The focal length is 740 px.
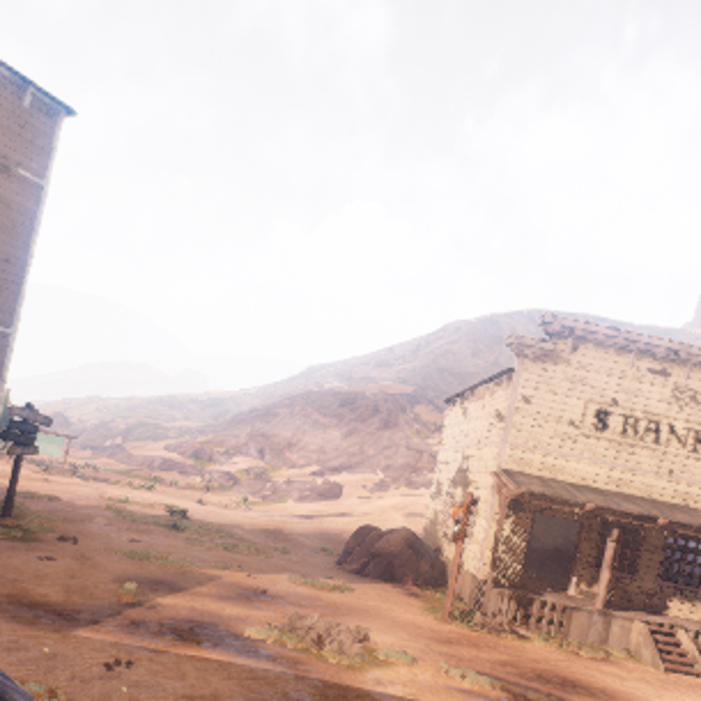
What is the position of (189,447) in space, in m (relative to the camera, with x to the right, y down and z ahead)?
(-12.93, 8.14, 58.62)

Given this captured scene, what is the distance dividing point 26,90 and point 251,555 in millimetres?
14401

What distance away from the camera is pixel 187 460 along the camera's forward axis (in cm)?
5509

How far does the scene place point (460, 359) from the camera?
70.8 metres

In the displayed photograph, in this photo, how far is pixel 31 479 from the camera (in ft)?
108

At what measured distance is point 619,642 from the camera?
18.7 m

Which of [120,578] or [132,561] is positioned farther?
[132,561]

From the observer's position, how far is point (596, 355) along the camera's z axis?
71.8 ft

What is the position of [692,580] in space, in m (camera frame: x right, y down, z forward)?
(10.20, 6.94, 21.12)

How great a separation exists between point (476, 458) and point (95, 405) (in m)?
63.6

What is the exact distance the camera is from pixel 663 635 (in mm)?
18768

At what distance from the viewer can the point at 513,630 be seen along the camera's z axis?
661 inches

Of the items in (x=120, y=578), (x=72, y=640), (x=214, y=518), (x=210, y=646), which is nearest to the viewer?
(x=72, y=640)

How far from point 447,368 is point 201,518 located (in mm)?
42038

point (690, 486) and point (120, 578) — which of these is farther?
point (690, 486)

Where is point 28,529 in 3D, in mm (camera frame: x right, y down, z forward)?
(-8378, 4770, 18682)

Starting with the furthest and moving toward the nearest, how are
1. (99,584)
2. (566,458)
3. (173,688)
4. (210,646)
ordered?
(566,458), (99,584), (210,646), (173,688)

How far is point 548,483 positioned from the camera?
20181 mm

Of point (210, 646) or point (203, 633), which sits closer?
point (210, 646)

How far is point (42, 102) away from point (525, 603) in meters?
18.1

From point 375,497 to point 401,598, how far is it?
943 inches

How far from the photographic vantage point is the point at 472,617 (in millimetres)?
18832

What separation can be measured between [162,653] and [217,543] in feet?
44.9
